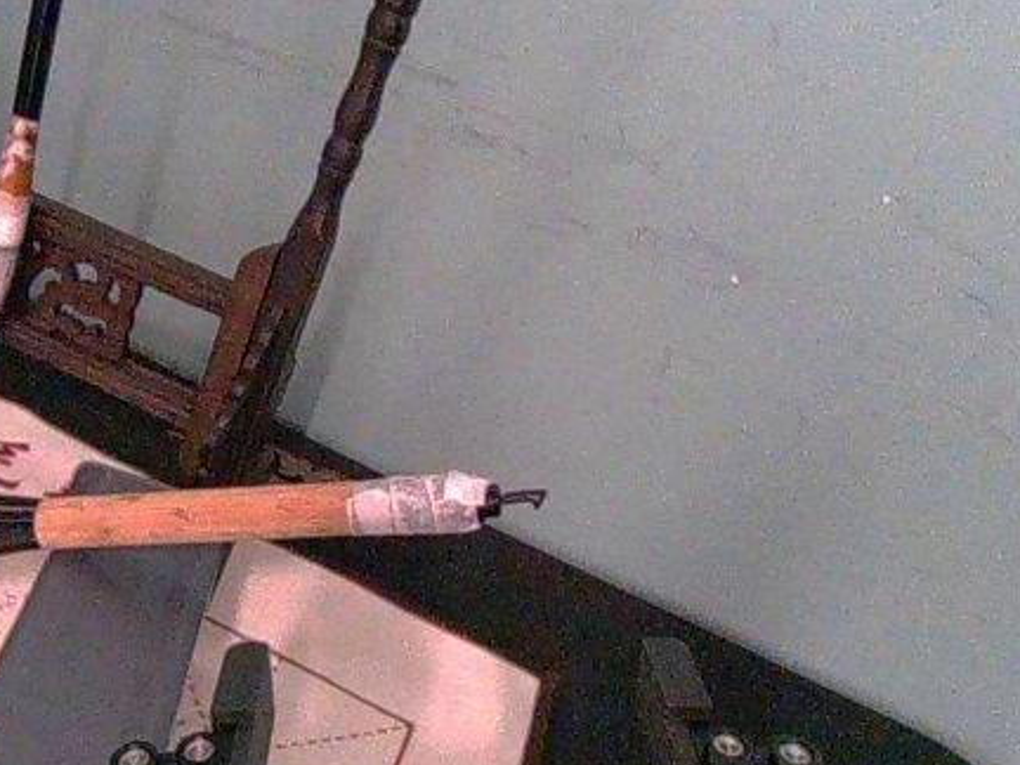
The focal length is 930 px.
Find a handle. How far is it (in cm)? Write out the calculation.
Pixel: (437, 504)
Edge pixels: (35, 527), (488, 500)
Size in the image = sqrt((488 - 35)**2 + (527 - 500)**2) = 454 px
Physical size ~ 11.3 cm
Depth = focal length * physical size / size in the image = 930 * 11.3 / 454 = 23.1 cm
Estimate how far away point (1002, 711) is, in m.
0.42
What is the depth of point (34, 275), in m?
0.33
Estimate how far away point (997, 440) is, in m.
0.38
